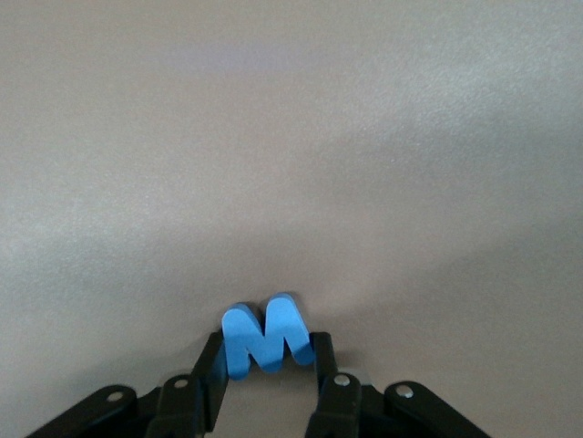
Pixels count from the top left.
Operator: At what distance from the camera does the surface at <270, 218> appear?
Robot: 15.4 cm
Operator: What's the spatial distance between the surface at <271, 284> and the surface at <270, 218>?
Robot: 2.9 cm
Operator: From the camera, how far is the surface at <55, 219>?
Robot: 15.8 cm
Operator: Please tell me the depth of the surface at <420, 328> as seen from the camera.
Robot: 15.5 cm
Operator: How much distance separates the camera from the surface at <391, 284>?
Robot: 15.4 cm
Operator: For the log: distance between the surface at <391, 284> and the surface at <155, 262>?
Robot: 10.5 cm
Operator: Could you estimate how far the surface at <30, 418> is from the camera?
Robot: 16.8 cm
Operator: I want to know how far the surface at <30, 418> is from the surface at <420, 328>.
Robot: 18.9 cm
